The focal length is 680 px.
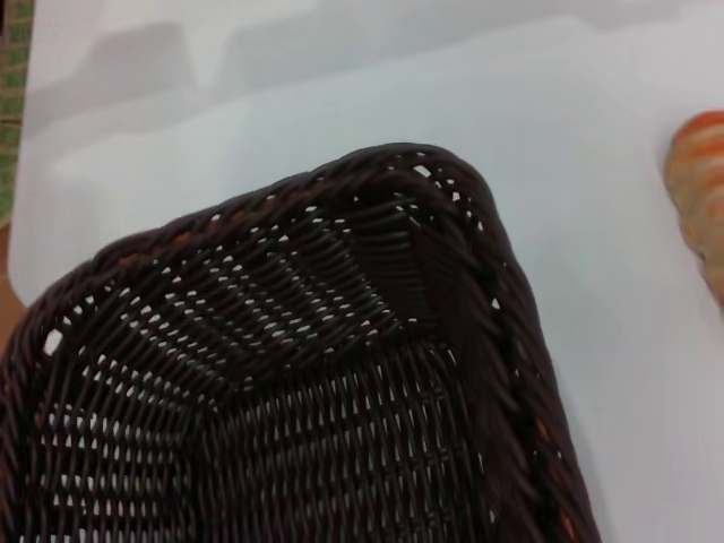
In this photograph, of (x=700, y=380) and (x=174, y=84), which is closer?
(x=700, y=380)

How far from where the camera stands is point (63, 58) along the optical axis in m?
0.446

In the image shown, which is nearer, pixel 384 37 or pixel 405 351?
pixel 405 351

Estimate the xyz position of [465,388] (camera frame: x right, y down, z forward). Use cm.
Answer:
(4.6, 5.5, 32.7)

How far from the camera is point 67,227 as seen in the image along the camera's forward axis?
1.255 feet

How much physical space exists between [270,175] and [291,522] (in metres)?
0.193

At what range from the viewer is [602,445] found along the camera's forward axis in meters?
0.323

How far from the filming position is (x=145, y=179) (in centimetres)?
39.8

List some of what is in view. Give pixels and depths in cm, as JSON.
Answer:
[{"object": "basket", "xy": [282, 430], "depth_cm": 33.0}]

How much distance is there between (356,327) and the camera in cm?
34.2

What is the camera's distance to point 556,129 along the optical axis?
16.35 inches

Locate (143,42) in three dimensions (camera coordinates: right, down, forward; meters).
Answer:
(-0.148, -0.151, 0.452)

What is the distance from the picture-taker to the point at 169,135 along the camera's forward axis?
414mm

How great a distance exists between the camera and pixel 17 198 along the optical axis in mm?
394

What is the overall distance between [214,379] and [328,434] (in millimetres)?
65

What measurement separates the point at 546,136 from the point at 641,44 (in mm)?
102

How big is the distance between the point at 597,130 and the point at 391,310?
181 millimetres
